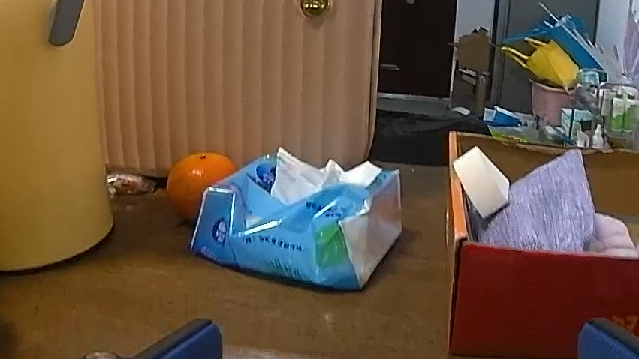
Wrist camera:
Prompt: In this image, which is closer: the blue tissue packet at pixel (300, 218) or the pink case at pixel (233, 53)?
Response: blue tissue packet

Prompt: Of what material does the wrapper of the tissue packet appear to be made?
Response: Thin, glossy plastic film

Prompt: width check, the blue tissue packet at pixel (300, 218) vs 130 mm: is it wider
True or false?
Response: false

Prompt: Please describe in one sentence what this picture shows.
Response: A brown tabletop holds a blue packet of tissues, an orange fruit, a yellow cylindrical object and an open red box of items, with a ribbed pink case and a cluttered room behind them.

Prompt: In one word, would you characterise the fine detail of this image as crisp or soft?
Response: Soft

